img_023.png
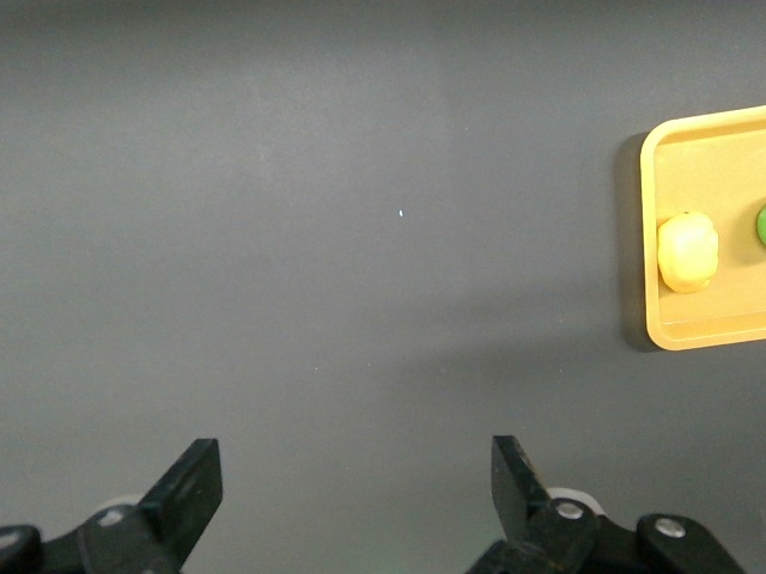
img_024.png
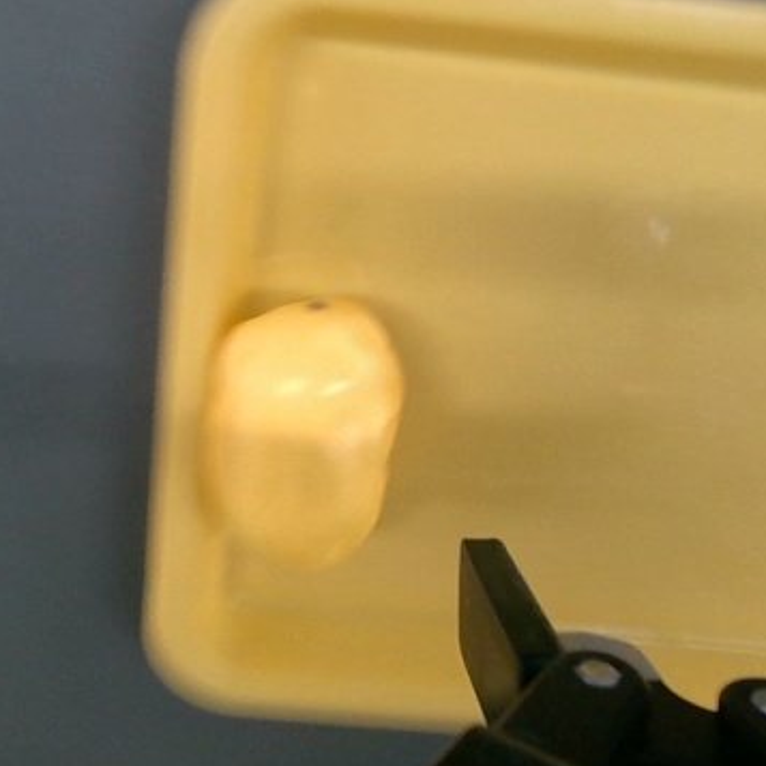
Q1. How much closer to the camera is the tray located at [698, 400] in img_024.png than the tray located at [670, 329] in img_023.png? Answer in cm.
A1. 25.0 cm.

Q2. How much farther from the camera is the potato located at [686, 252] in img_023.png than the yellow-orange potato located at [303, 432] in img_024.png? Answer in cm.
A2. 24.7 cm.

